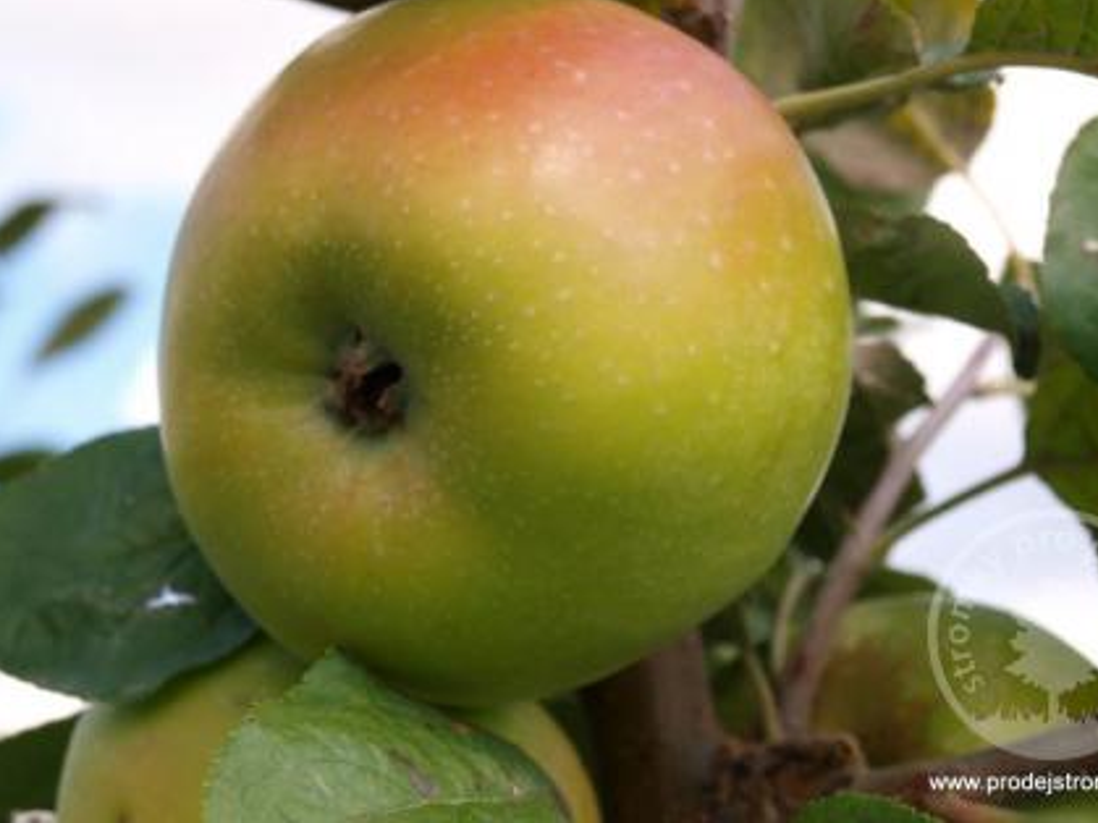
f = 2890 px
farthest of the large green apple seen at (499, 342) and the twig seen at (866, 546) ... twig
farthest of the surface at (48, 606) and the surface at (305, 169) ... surface at (48, 606)
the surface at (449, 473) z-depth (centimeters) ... 30.7
